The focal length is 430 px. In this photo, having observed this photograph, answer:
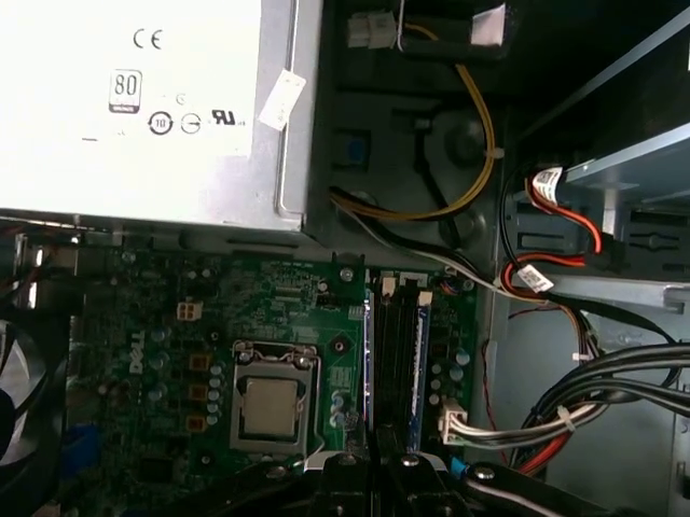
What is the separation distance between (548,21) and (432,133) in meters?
0.114

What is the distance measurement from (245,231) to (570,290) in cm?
13.3

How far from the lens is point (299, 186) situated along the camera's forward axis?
11.4cm

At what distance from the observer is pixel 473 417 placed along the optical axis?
263 millimetres

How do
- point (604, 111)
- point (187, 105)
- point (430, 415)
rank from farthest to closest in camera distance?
point (430, 415) > point (604, 111) > point (187, 105)

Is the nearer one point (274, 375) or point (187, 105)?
point (187, 105)

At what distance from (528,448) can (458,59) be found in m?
0.183

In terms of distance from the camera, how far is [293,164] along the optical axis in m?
0.114

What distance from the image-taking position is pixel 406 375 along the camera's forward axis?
0.799 feet

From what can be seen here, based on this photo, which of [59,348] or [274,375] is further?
[274,375]

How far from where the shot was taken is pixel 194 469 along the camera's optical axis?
256 millimetres

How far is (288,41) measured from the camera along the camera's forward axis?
0.373 feet

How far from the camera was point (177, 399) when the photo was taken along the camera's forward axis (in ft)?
0.838

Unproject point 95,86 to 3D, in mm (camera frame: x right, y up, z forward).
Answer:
(-67, 48, 114)

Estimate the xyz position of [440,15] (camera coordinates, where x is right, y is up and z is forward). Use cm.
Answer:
(2.7, 7.0, 11.9)

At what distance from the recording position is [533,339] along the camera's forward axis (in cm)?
27.0

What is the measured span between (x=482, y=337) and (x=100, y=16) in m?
0.242
